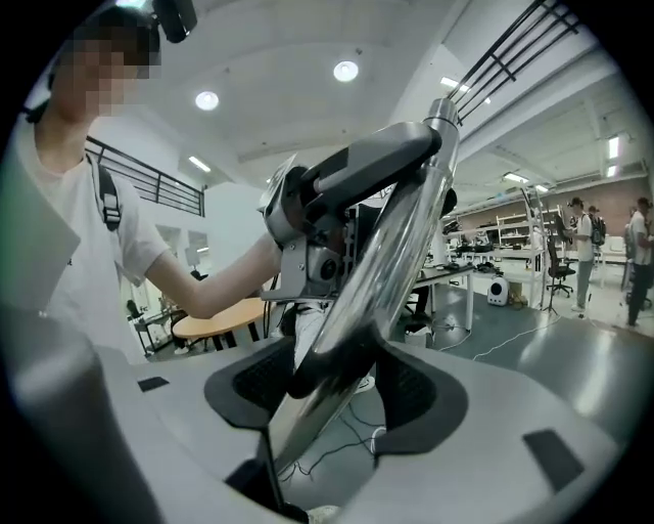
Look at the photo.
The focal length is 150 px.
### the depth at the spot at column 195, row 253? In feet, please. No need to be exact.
9 feet.

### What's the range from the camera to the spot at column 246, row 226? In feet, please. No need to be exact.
About 13 feet.

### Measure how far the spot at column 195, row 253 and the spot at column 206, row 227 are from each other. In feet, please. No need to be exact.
About 5 feet.

